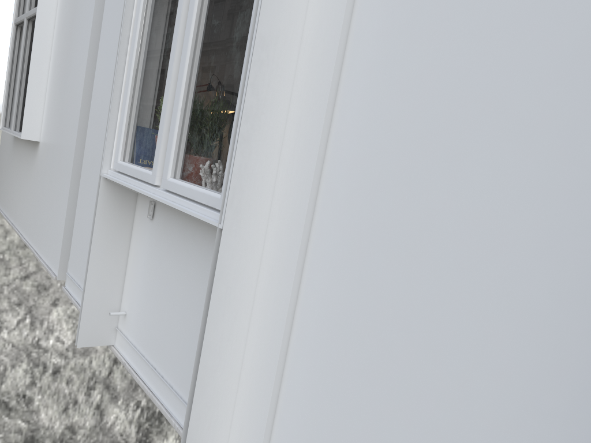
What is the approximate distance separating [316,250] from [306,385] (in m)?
0.35

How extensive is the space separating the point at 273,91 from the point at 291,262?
47cm

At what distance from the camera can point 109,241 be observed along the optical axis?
90.9 inches

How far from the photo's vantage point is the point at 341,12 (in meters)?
1.31

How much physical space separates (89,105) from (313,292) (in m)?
2.45

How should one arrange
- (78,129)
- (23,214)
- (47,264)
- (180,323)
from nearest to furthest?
(180,323) → (78,129) → (47,264) → (23,214)

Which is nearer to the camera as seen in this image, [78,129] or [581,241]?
[581,241]

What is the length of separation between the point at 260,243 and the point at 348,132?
420 mm

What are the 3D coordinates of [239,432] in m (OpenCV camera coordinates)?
(-0.17, 0.63, 1.52)

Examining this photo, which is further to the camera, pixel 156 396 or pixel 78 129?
pixel 78 129

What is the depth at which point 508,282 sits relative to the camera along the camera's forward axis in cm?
93

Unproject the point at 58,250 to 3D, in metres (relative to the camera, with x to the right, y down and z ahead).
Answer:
(-1.55, 0.20, 3.33)

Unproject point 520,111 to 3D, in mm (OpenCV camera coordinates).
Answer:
(414, -200, 941)

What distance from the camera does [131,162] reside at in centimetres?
212

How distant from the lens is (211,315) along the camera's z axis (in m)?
1.43

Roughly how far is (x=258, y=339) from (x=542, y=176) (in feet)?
2.95

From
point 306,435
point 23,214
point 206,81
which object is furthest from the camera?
point 23,214

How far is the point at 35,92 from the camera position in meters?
3.88

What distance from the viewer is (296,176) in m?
1.40

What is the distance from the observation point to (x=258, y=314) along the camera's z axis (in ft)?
4.88

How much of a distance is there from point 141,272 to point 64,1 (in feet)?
8.27

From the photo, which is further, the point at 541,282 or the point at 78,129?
the point at 78,129

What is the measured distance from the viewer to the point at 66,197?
3.26 meters
